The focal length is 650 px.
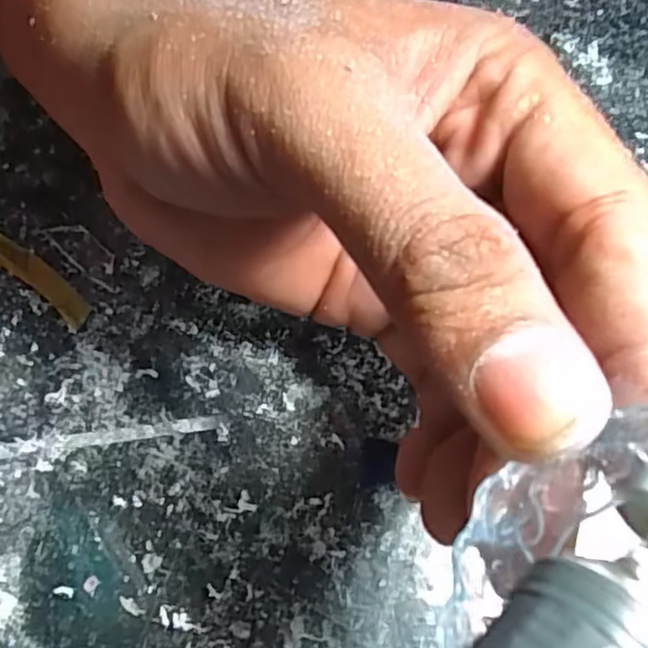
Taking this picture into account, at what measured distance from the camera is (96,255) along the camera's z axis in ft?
0.64

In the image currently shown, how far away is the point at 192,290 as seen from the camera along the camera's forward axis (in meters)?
0.19

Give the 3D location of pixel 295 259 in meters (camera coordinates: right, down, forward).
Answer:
(-0.007, -0.016, 0.153)

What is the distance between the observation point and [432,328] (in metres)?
0.09

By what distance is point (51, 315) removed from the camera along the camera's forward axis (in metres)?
0.19

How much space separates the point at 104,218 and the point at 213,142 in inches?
4.11

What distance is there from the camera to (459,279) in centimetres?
8.9

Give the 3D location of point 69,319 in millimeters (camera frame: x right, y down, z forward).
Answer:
(-75, -2, 187)

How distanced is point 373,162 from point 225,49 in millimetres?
34

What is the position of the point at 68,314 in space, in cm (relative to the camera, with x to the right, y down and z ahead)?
(-7.5, -0.4, 18.7)

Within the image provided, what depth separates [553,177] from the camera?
0.11 meters

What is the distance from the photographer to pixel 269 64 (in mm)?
98

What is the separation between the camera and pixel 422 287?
0.09m

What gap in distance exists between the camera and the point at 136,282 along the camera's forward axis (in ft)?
0.63

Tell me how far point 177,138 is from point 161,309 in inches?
3.37

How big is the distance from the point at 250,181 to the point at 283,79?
0.02 meters
